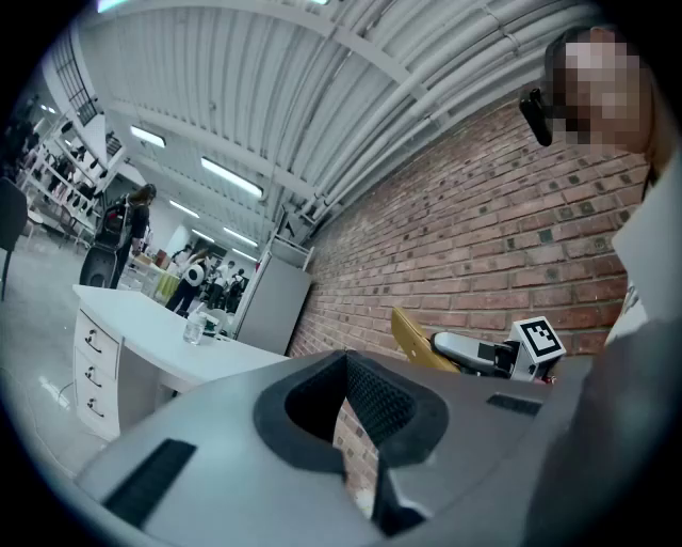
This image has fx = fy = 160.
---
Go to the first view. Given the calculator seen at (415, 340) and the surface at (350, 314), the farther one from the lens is the surface at (350, 314).
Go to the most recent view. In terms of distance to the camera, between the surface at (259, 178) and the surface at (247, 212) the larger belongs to the surface at (247, 212).
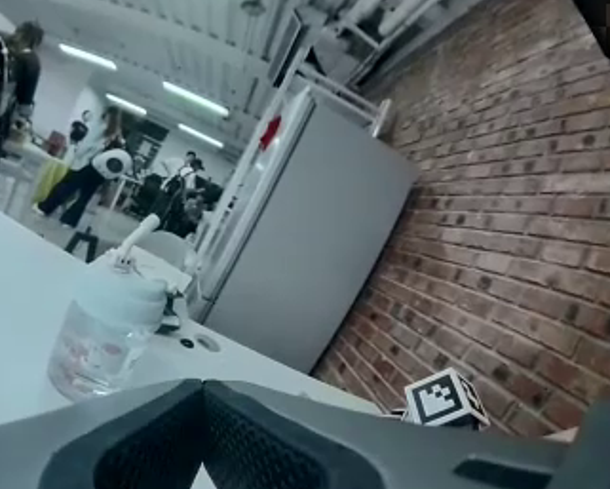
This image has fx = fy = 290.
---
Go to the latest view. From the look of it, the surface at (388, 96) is 1945 mm from the camera.
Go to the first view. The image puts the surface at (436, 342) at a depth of 177 mm.
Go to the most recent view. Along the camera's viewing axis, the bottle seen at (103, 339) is 201 mm out.
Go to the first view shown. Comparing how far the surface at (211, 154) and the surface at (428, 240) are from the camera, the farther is the surface at (211, 154).
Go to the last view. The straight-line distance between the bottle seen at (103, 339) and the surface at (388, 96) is 2200 mm.
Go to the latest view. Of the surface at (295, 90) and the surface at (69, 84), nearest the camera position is the surface at (295, 90).
